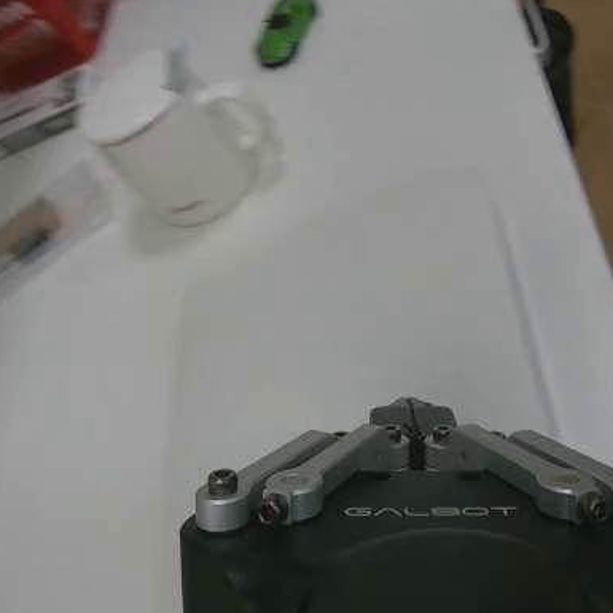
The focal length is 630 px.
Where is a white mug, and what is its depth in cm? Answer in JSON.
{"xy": [175, 153], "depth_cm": 41.0}
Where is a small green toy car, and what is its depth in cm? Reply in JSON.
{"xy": [282, 19], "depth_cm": 53.9}
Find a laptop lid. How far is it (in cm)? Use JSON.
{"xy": [346, 312], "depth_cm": 37.2}
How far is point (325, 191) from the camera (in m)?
0.440
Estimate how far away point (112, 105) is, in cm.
41.1
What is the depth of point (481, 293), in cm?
34.8
